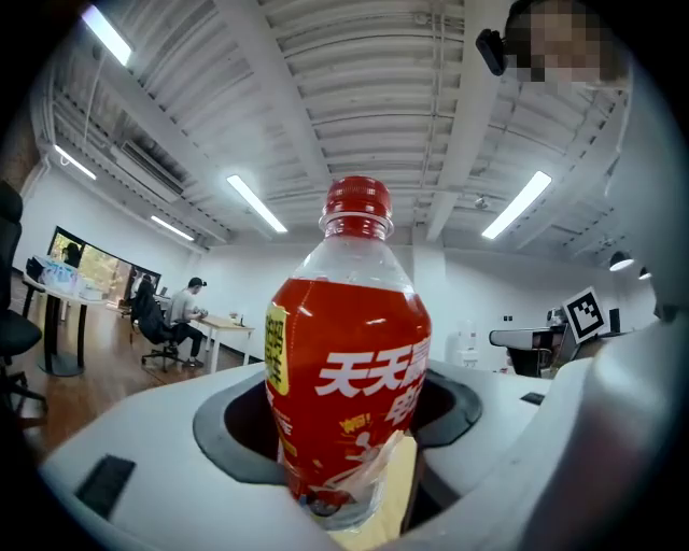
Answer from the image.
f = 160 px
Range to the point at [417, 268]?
The depth is 95.8 inches.
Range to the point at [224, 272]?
The depth is 139.1 inches.
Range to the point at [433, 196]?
The depth is 76.1 inches.
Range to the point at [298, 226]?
The depth is 122.8 inches.
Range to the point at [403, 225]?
The depth is 104.6 inches.
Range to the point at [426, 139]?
The depth is 49.9 inches.
